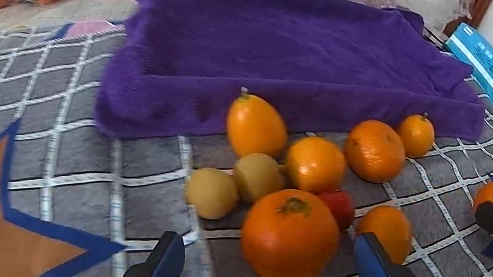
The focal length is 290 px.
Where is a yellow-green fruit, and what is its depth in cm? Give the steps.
Pixel: (210, 190)
Edges: (186, 193), (237, 193)
Span in pixels = 237 − 186 = 51 px
Real span ≈ 2.5 cm
Depth = focal length × real span / span in pixels = 290 × 2.5 / 51 = 14.2 cm
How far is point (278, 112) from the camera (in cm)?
17.5
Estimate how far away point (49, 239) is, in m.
0.106
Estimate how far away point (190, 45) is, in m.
0.227
